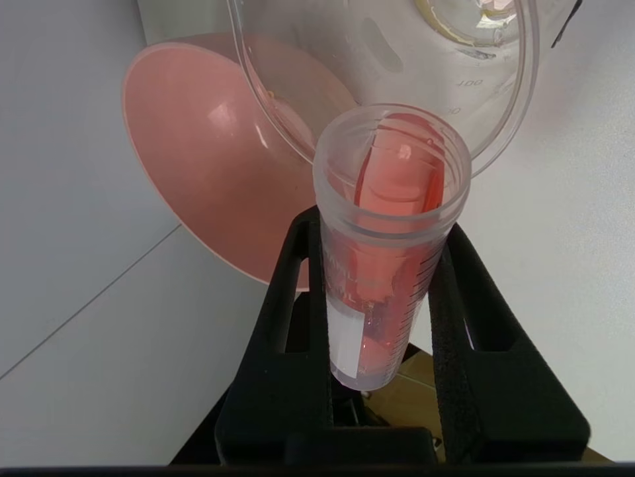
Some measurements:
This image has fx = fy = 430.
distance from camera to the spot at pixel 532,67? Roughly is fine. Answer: 18 centimetres or so.
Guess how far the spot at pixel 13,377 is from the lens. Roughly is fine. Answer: It's about 34 centimetres away.
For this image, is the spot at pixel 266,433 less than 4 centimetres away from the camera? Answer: No.
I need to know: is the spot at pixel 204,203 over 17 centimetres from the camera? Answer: Yes.
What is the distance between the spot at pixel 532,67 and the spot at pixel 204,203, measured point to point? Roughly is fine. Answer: 21 centimetres
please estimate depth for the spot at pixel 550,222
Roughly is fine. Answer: About 23 centimetres.
